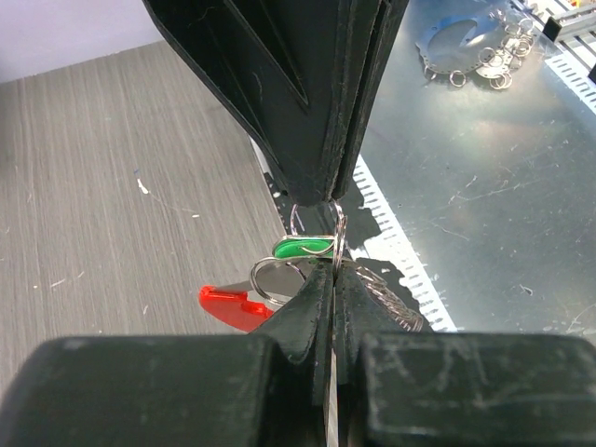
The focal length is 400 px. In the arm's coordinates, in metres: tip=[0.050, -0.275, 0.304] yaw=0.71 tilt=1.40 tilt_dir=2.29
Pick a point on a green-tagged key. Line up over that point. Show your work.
Green-tagged key: at (291, 247)
Where the gripper would land: (349, 388)
Error right in the picture ≈ -0.015 m
Error up in the picture ≈ 0.009 m
Picture right, in the arm's axes = (cos(yaw), sin(yaw)) = (cos(0.71), sin(0.71)) = (0.758, 0.652)
Picture up, in the arm's axes = (-sin(yaw), cos(yaw)) = (-0.652, 0.758)
Move = error right * picture right + error up * picture up = -0.015 * (0.758, 0.652) + 0.009 * (-0.652, 0.758) = (-0.017, -0.003) m
New position = tip + move = (0.050, -0.275) + (-0.017, -0.003) = (0.033, -0.278) m
Distance to move = sqrt((-0.017)^2 + (-0.003)^2) = 0.017 m
Already lined up (within 0.02 m)? 0.017 < 0.02, so yes
